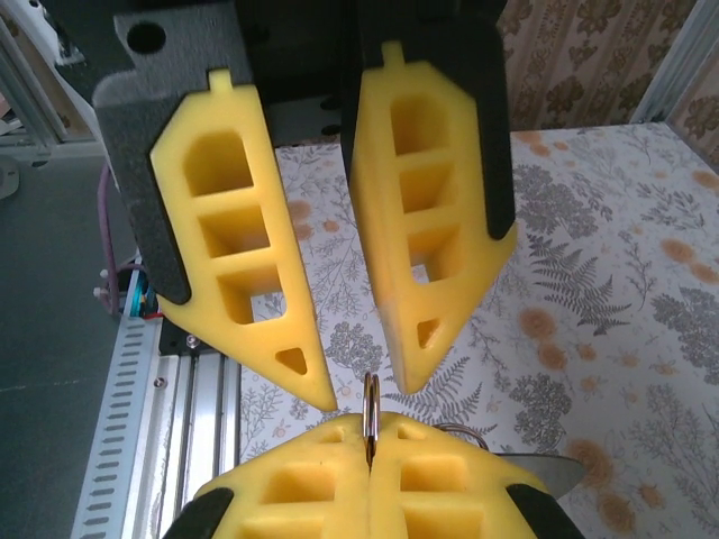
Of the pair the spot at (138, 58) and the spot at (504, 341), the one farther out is the spot at (504, 341).
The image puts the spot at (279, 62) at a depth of 0.10 metres.
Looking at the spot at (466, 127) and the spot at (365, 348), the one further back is the spot at (365, 348).
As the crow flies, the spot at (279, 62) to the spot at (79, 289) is 0.51 metres.
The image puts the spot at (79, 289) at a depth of 0.50 metres.
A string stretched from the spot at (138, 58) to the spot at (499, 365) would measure 0.44 metres.
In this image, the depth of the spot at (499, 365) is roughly 0.45 metres.
